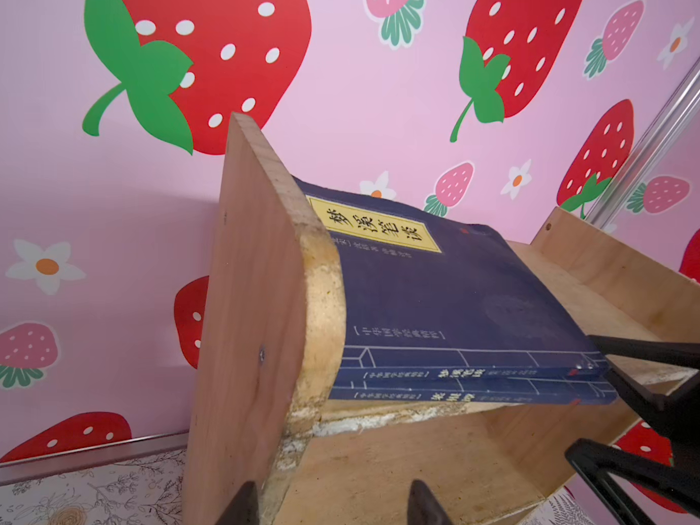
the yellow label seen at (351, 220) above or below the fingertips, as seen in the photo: Above
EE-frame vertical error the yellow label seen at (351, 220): Up by 4 cm
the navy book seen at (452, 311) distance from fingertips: 12 cm
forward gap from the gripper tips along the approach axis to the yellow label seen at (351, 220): 15 cm
